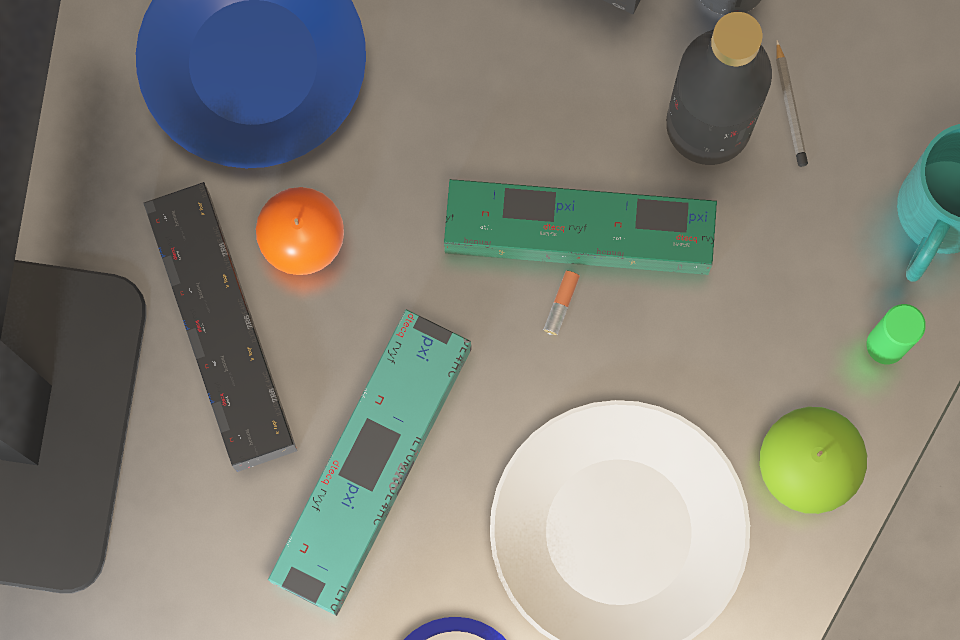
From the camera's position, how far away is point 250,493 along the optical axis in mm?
1897

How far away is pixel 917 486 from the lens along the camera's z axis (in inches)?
106.78

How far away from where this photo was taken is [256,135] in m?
1.93

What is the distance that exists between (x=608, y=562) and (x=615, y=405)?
0.348ft

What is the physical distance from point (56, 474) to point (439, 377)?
0.880ft

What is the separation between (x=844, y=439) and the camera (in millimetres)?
1840

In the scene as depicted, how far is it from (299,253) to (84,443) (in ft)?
0.64

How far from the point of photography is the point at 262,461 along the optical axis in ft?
6.21

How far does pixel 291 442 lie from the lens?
186.4 centimetres

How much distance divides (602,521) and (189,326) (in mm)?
308

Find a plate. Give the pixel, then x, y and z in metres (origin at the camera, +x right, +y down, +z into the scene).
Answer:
[620, 525], at (0.095, 0.139, 1.888)

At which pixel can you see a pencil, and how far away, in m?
(791, 107), 1.932 m

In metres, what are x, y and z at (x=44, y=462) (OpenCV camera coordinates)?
(-0.295, 0.096, 1.891)

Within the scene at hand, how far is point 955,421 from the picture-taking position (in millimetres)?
2722

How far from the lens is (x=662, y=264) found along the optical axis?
6.218 feet

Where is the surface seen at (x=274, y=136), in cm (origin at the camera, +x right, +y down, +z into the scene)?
(-14.2, -12.6, 192.7)
